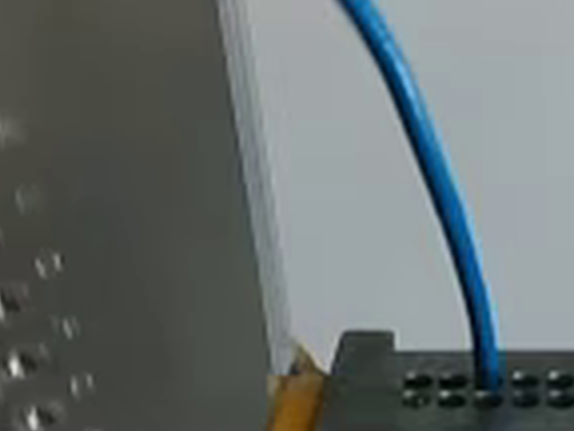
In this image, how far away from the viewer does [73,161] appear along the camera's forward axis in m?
0.293

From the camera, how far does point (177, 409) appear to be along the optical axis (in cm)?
33.9

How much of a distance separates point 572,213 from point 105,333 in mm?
882

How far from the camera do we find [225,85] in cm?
28.2

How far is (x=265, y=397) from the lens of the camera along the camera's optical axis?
33.8 cm

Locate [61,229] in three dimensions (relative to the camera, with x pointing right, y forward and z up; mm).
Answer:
(-53, 303, -4)

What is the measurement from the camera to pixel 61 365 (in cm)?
32.8

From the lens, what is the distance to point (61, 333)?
0.321 m

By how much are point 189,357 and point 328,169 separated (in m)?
0.741

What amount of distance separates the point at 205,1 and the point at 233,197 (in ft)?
0.168

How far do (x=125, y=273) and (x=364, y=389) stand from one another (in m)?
0.197

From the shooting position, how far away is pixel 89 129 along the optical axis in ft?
0.944

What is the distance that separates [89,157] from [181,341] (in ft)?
0.196

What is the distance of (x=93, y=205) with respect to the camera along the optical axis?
11.79 inches

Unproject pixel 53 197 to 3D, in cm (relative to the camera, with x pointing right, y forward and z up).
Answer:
(-5.4, 29.8, 0.4)

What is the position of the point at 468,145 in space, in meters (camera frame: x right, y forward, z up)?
(0.165, 1.093, 0.065)

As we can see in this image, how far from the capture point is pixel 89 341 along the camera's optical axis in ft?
1.061
